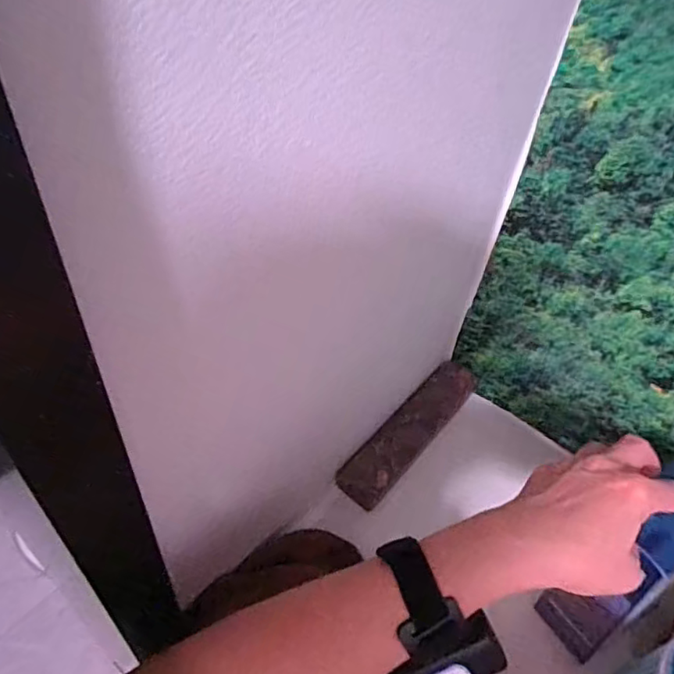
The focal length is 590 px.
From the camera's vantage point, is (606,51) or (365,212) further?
(606,51)

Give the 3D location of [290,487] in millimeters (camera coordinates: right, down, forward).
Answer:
(-40, 129, 503)

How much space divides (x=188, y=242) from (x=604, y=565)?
0.283 m

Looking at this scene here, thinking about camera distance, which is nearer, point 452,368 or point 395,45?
point 395,45

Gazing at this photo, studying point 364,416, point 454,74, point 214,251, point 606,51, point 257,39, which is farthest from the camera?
point 364,416

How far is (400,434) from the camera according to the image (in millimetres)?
585

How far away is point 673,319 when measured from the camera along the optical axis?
490 mm

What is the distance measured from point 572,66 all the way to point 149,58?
362mm

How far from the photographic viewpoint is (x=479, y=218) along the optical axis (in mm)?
503

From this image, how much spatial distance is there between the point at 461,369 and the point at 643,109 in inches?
12.58

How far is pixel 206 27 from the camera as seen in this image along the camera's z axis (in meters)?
0.177

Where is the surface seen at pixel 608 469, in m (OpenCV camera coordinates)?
(0.164, 0.080, 0.359)

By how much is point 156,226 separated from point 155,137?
3.2cm

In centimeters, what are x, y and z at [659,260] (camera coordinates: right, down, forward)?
(25.4, -6.0, 46.9)

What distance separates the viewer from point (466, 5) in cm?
28.9

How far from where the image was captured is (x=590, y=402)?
0.590m

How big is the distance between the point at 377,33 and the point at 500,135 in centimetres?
21.2

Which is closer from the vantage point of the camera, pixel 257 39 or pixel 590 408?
pixel 257 39

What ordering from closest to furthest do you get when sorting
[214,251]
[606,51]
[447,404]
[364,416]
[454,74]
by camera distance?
1. [214,251]
2. [454,74]
3. [606,51]
4. [364,416]
5. [447,404]

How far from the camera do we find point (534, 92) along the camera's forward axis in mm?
438

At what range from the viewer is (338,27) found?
225 millimetres

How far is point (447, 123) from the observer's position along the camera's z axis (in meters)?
0.350

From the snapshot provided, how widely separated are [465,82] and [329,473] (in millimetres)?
360
